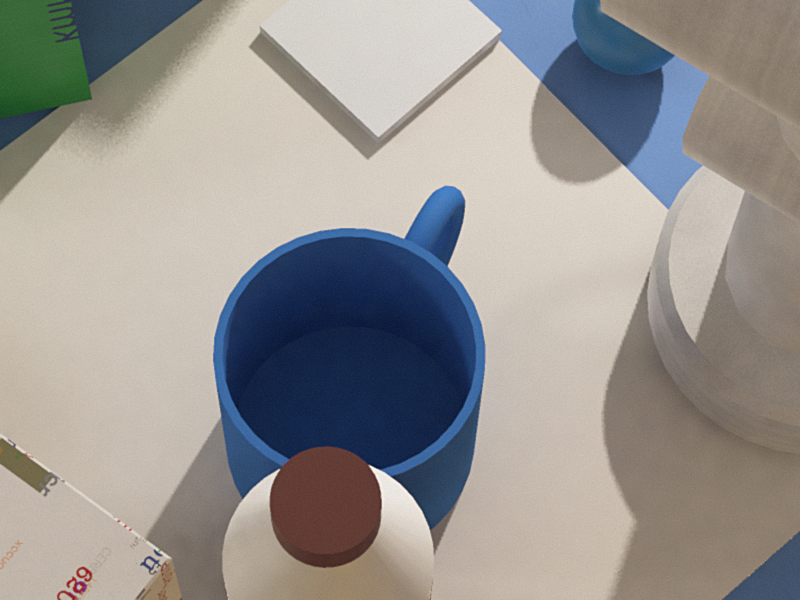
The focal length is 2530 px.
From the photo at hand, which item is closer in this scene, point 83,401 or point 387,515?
point 387,515

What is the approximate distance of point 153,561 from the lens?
0.641m

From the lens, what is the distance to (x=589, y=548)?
85.8 cm

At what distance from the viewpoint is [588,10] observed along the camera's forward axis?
90.0cm

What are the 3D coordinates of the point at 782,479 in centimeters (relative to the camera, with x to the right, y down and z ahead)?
(13.1, 6.2, 86.8)

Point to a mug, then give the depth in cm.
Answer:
[357, 356], 87.9 cm

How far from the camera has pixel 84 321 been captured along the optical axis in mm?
887

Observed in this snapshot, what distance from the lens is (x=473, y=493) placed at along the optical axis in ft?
2.838

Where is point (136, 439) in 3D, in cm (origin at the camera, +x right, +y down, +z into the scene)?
(-9.1, 4.8, 87.1)

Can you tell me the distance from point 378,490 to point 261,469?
0.131 meters

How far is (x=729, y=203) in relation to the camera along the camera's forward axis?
34.21 inches

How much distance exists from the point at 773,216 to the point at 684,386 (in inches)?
4.19

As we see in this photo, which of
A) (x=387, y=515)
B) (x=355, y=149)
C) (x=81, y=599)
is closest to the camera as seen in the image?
(x=81, y=599)

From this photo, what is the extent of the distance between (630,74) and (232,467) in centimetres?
20.6

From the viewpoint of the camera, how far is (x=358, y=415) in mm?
871

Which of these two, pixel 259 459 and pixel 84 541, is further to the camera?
pixel 259 459

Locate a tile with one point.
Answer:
(380, 51)

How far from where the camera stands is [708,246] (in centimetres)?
86.3

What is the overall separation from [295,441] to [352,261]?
7.5 cm
